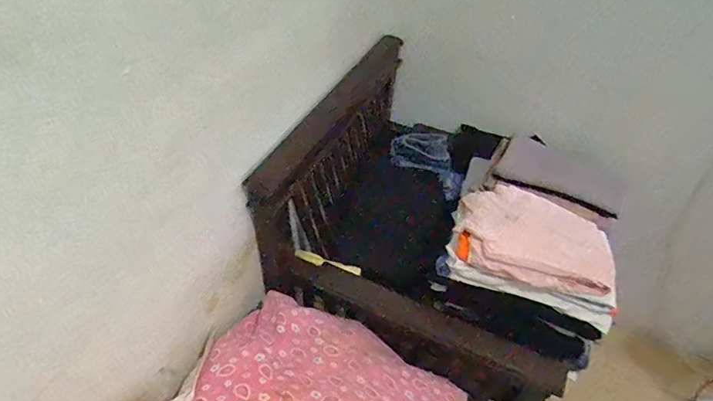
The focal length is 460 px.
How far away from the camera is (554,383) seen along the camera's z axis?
3.338 ft

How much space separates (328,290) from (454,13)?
2.332 feet

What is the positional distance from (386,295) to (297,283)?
0.210 meters

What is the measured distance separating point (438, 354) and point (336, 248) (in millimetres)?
344

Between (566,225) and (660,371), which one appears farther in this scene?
(660,371)

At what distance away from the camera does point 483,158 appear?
136.3 centimetres

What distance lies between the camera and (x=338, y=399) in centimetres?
77.3

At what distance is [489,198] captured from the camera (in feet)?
3.247

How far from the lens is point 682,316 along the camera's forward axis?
127.9 centimetres

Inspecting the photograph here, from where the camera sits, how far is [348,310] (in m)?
1.085

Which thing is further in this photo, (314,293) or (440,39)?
(440,39)

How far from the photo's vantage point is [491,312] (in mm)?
968

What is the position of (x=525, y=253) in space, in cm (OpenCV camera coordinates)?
(31.1, 9.8, 85.3)

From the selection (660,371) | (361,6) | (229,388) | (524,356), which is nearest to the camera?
(229,388)

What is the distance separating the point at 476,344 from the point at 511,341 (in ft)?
0.262

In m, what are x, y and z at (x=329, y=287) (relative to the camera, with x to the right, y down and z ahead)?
(-0.063, 0.203, 1.079)

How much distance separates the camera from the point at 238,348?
33.48 inches

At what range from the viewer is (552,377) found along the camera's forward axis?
100.6 cm

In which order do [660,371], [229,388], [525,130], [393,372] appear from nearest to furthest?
[229,388]
[393,372]
[525,130]
[660,371]

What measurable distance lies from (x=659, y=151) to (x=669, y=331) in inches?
28.41

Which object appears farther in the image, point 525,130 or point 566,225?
point 525,130

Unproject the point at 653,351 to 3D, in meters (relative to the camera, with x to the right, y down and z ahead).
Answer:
(0.911, 0.464, 1.418)

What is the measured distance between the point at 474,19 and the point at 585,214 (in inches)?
20.39
